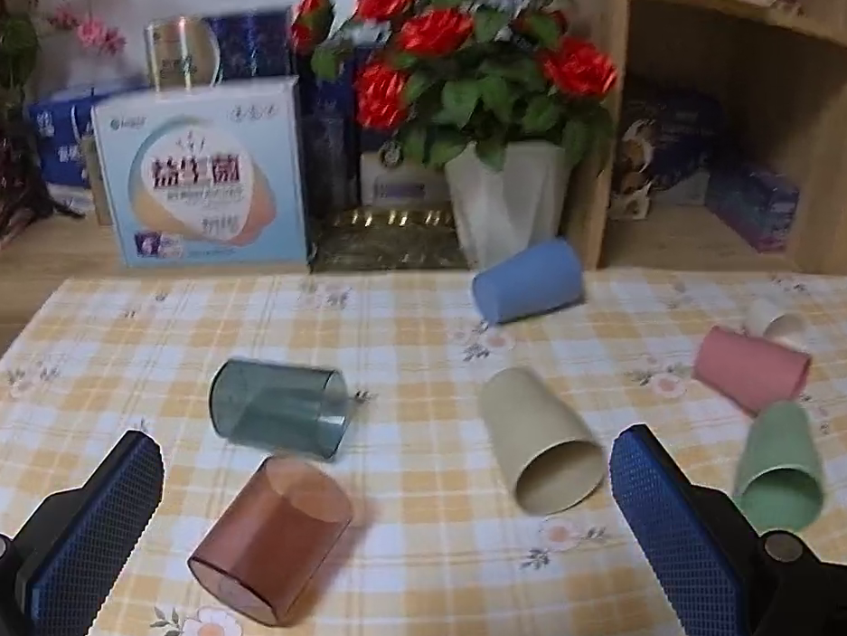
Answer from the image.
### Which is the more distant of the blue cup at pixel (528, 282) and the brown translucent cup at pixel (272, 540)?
the blue cup

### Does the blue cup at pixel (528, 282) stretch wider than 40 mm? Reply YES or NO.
YES

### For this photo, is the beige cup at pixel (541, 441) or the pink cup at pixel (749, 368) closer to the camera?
the beige cup

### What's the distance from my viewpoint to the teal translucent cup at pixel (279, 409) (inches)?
approximately 15.2 in

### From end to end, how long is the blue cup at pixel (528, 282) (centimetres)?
approximately 12.2 cm

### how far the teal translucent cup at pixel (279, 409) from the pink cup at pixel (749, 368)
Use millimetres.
approximately 403 mm

